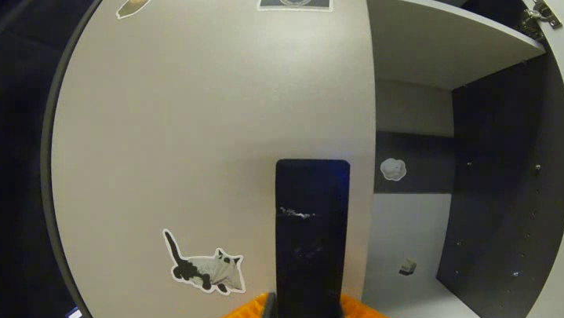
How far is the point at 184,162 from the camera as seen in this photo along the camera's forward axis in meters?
0.14

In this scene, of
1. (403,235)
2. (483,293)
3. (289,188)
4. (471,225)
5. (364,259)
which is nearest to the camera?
(289,188)

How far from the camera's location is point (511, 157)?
23.6 centimetres

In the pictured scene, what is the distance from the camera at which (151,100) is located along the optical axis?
14.3cm

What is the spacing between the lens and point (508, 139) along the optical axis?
9.58 inches

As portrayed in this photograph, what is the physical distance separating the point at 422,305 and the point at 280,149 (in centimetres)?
41.4

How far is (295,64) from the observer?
135 millimetres

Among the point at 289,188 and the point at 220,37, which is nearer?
the point at 289,188

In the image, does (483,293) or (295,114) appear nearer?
(295,114)

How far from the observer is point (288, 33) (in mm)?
136

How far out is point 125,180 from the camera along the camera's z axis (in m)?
0.14

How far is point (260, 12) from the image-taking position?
0.14 metres

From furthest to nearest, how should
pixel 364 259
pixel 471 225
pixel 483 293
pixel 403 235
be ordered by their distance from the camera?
pixel 403 235 → pixel 471 225 → pixel 483 293 → pixel 364 259

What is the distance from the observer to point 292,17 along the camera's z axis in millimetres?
137

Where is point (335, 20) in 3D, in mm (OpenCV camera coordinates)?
(31, -101, 134)

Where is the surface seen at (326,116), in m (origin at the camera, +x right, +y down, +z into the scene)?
(0.024, -0.026, 0.133)

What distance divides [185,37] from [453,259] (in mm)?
535

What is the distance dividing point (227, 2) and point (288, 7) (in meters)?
0.04

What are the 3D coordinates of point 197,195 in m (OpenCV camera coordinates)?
(-0.049, 0.023, 0.138)

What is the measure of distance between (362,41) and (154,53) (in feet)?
0.45

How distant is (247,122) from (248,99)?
1.5cm

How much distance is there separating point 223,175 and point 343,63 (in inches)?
3.92

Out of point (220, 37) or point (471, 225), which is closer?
point (220, 37)
